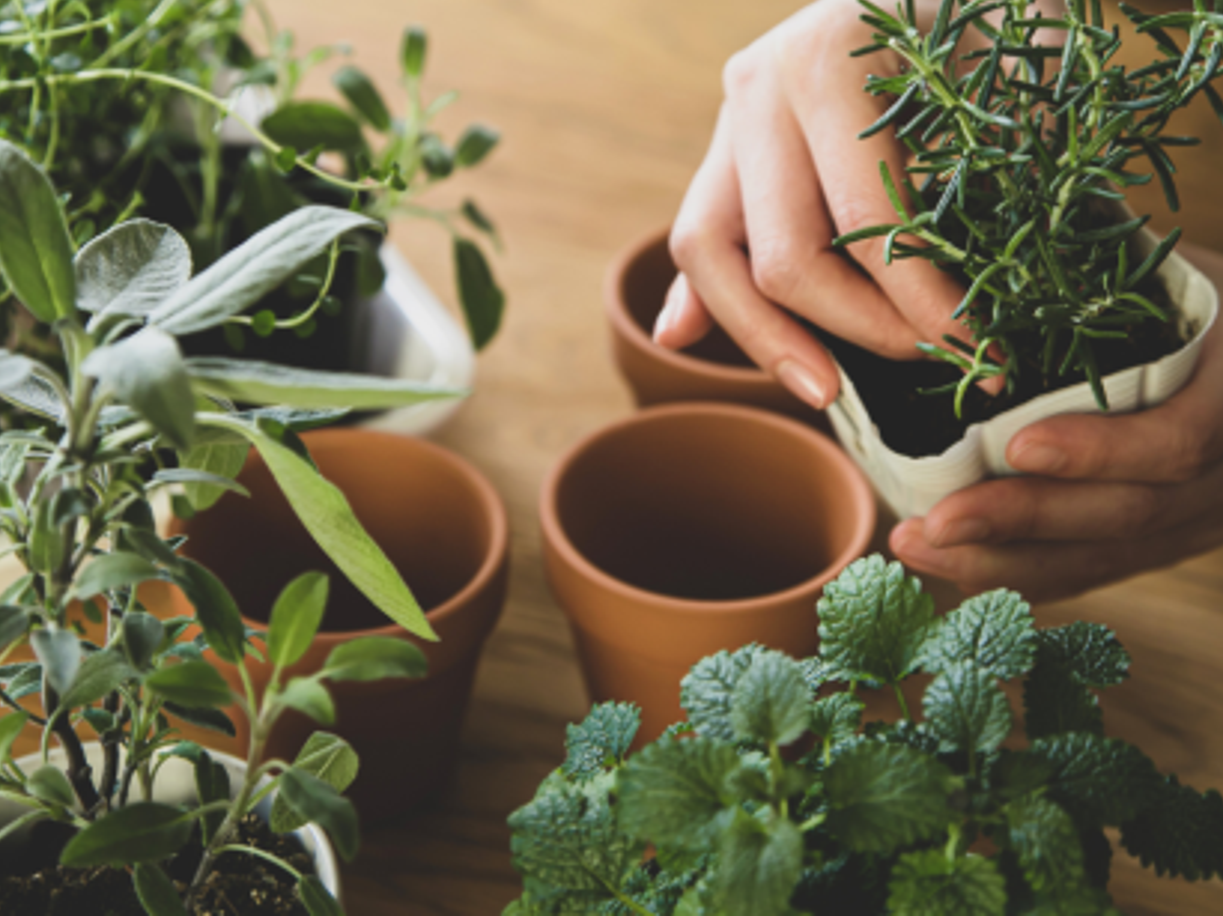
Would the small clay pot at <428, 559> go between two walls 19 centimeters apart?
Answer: Yep.
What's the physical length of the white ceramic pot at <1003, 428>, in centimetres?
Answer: The maximum extent of the white ceramic pot at <1003, 428> is roughly 10.0 centimeters.
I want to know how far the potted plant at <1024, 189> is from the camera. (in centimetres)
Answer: The depth of the potted plant at <1024, 189> is 47.8 centimeters.
